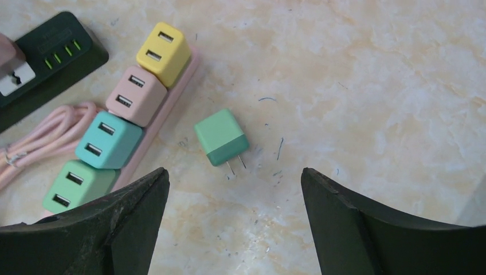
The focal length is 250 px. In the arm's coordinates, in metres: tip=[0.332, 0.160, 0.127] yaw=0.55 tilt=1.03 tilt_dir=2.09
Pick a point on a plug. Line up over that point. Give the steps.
Plug: pixel (134, 101)
Going straight down, the gripper lands at: (232, 176)
Offset right in the picture: about -0.077 m
Offset up in the picture: about 0.054 m
Picture right, in the arm's axes = (cos(yaw), sin(yaw)) = (cos(0.55), sin(0.55)) = (0.853, 0.523)
Picture up, in the arm's axes = (-sin(yaw), cos(yaw)) = (-0.523, 0.853)
Move = offset right * picture right + offset up * picture up = -0.077 * (0.853, 0.523) + 0.054 * (-0.523, 0.853) = (-0.094, 0.006) m
Target = tip + move = (0.332, 0.160) + (-0.094, 0.006) = (0.238, 0.166) m
Distance to move = sqrt((-0.094)^2 + 0.006^2) = 0.094 m
Already lined up (within 0.02 m)? 0.094 >= 0.02, so no
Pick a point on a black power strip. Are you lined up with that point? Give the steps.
Black power strip: pixel (61, 47)
Going straight down, the gripper lands at: (232, 176)
Offset right in the picture: about -0.165 m
Offset up in the picture: about 0.120 m
Picture right, in the arm's axes = (cos(yaw), sin(yaw)) = (cos(0.55), sin(0.55)) = (0.853, 0.523)
Picture up, in the arm's axes = (-sin(yaw), cos(yaw)) = (-0.523, 0.853)
Move = offset right * picture right + offset up * picture up = -0.165 * (0.853, 0.523) + 0.120 * (-0.523, 0.853) = (-0.204, 0.016) m
Target = tip + move = (0.332, 0.160) + (-0.204, 0.016) = (0.128, 0.176) m
Distance to move = sqrt((-0.204)^2 + 0.016^2) = 0.205 m
Lined up (within 0.02 m)? 0.205 >= 0.02, so no
